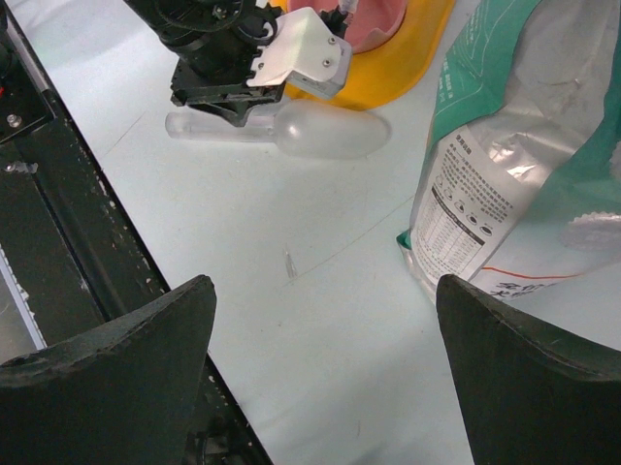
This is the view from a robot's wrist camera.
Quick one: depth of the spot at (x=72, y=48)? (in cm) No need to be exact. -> About 51cm
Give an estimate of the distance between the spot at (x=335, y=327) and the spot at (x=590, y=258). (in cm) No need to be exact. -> About 23cm
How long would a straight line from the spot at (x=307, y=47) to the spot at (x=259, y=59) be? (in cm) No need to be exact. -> About 4cm
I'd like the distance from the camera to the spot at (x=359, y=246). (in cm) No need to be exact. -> About 42cm
